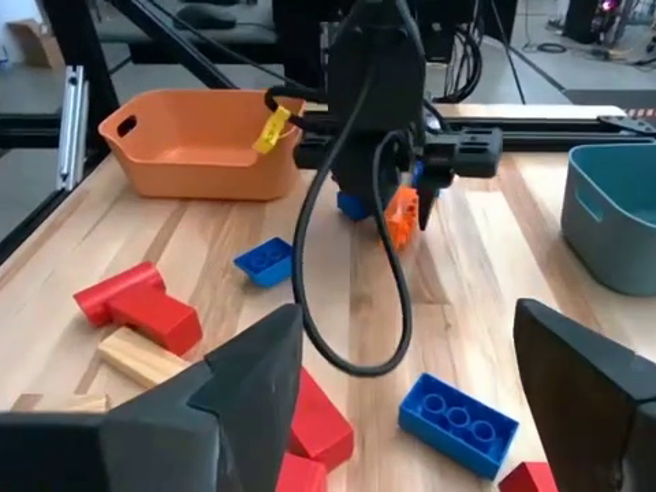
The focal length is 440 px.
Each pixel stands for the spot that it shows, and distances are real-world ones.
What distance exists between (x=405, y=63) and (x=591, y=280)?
0.874 ft

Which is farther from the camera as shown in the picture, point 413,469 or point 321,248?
point 321,248

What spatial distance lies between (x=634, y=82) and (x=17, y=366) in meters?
4.170

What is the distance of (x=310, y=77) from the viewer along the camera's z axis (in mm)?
861

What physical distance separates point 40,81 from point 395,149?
3.956 metres

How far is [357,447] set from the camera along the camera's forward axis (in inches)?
10.61

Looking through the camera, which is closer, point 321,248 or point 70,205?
point 321,248

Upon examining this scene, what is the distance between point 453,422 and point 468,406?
0.73 inches

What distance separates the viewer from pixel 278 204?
49.5cm

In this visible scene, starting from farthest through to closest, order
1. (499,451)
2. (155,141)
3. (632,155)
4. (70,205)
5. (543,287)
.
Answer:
(155,141), (70,205), (632,155), (543,287), (499,451)

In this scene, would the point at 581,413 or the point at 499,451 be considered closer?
the point at 581,413

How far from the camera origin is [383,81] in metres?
0.262

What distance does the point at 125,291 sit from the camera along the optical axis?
1.136ft

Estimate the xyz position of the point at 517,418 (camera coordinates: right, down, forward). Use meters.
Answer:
(0.123, 0.112, 0.280)

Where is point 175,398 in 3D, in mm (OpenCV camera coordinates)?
(-21, 21, 62)

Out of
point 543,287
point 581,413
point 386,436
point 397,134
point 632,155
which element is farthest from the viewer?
point 632,155

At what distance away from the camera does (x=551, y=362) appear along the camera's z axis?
0.256 feet

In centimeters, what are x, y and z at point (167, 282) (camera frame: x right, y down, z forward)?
(-14.0, 3.2, 39.7)

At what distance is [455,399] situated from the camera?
27.2 cm

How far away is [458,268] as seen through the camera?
1.309 ft

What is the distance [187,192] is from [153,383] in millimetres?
250

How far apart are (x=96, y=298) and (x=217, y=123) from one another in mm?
300

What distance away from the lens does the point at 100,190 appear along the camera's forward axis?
0.527m
